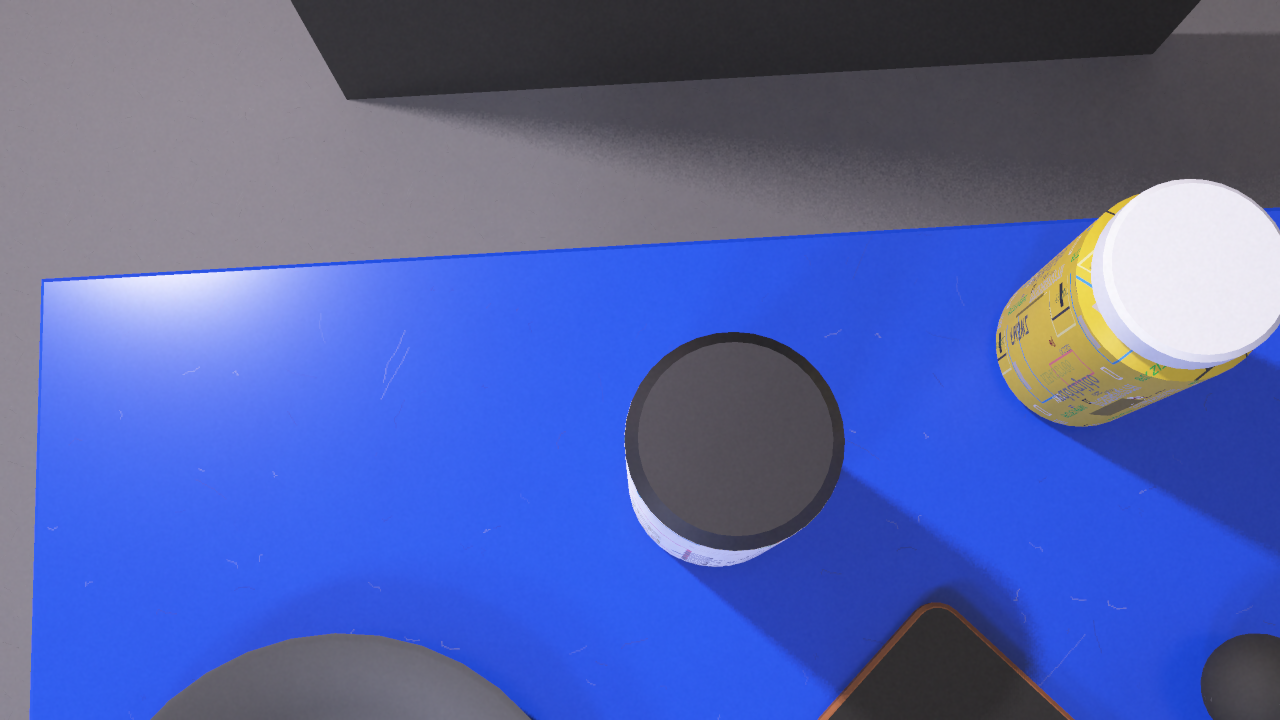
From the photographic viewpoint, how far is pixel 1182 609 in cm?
50.8

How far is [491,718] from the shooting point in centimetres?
48.3

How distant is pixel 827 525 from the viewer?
0.514 meters

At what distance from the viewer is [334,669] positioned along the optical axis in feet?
1.599

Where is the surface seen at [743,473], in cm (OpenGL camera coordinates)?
(3.1, -3.3, -39.6)

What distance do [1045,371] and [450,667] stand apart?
23.7cm

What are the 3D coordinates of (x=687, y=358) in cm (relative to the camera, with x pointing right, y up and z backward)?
(1.4, 0.0, -40.2)

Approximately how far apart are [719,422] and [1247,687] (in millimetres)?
222

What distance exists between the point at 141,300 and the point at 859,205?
78.7 centimetres

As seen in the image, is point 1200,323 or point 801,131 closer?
point 1200,323

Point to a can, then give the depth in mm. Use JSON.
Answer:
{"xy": [731, 447], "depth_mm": 397}

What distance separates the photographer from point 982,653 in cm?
49.7

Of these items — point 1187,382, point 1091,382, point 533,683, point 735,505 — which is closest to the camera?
point 735,505

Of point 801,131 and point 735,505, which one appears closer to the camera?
point 735,505

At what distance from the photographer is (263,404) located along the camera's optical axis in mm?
524

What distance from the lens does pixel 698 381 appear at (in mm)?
401

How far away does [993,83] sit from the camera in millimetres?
1226

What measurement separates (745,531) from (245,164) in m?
0.935
